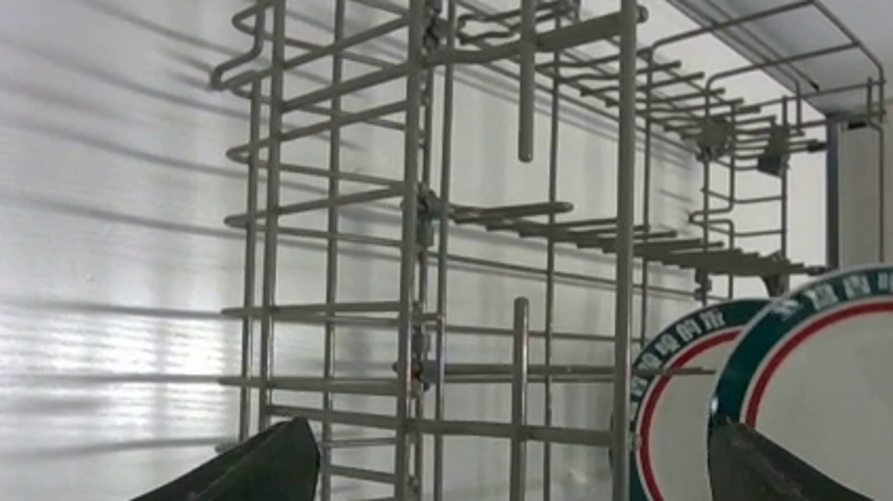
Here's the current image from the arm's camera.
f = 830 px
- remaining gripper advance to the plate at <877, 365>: 0.191m.
